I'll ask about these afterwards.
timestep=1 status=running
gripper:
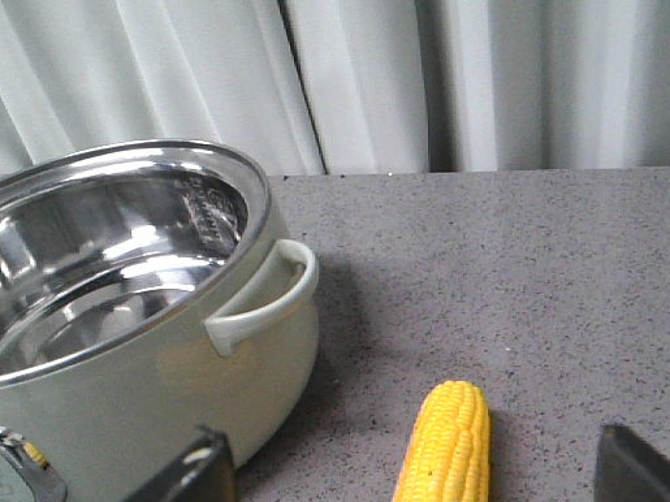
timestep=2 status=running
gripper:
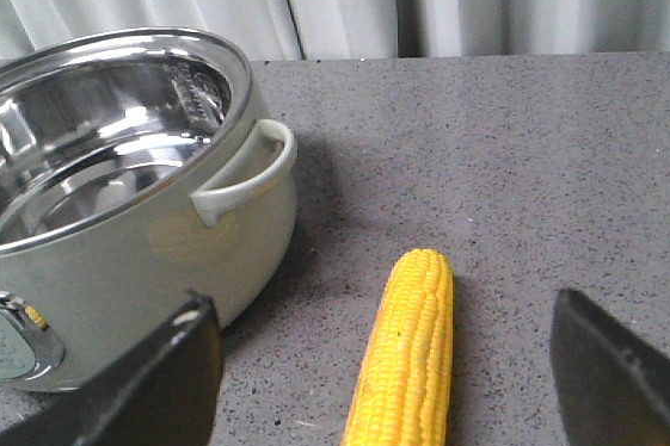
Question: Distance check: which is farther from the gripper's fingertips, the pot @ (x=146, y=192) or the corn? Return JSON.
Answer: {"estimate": "pot"}

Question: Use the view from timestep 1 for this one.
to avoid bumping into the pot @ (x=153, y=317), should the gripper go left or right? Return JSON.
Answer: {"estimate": "right"}

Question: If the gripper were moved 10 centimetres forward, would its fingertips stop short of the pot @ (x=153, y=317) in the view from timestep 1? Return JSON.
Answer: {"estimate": true}

